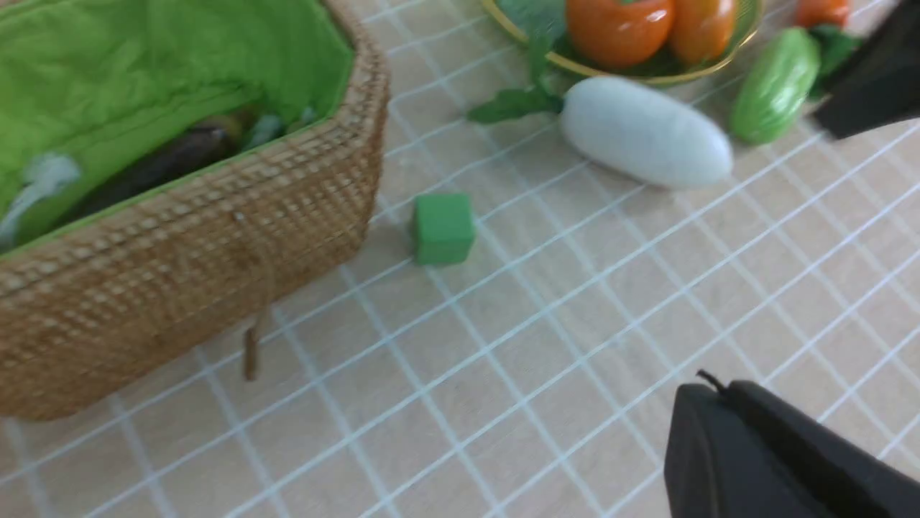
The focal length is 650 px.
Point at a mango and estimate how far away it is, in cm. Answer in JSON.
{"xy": [700, 25], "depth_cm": 50.5}
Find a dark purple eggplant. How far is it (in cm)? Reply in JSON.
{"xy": [165, 162], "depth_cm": 39.9}
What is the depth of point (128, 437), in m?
0.35
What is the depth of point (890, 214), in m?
0.54
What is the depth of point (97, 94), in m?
0.39
